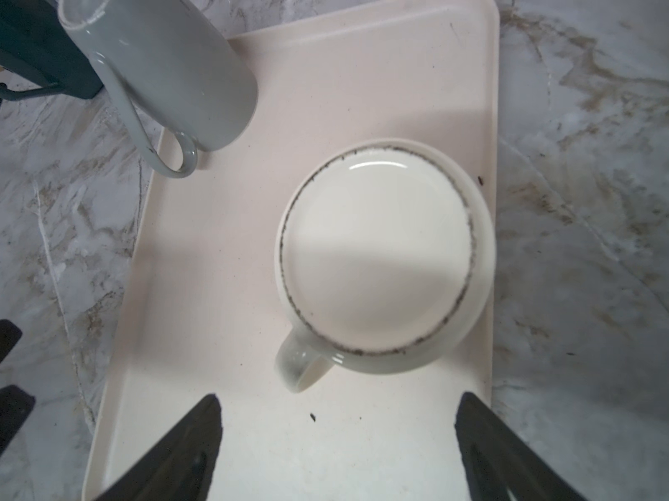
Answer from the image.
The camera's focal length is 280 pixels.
the white mug @ <382, 256> camera depth	97 mm
the point at <151, 461> depth value	68 mm
range to the point at <31, 477>	257 mm
